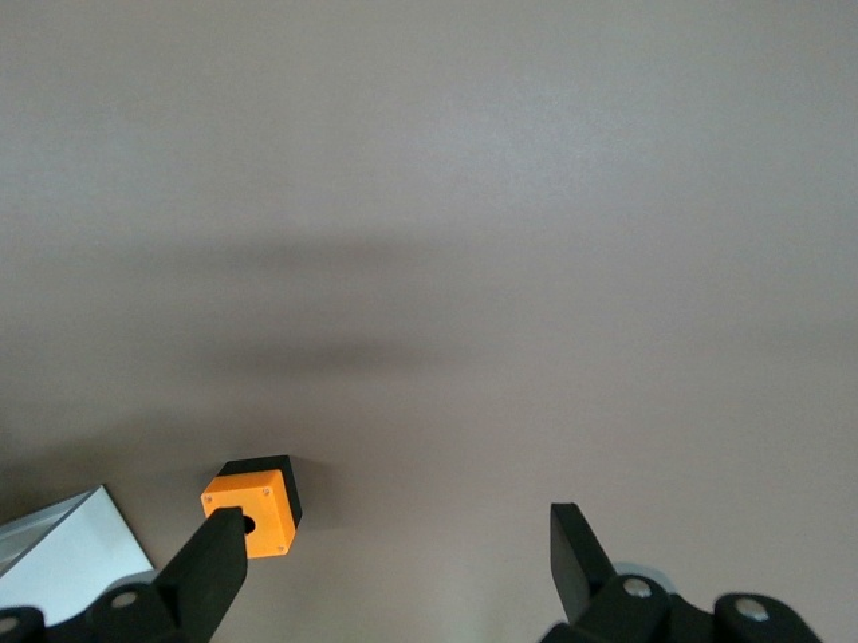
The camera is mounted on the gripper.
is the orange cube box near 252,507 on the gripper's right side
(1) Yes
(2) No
(2)
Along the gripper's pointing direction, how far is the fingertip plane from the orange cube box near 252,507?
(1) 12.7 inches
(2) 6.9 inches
(1)
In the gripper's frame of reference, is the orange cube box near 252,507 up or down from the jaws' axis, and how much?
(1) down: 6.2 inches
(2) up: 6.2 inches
(1)
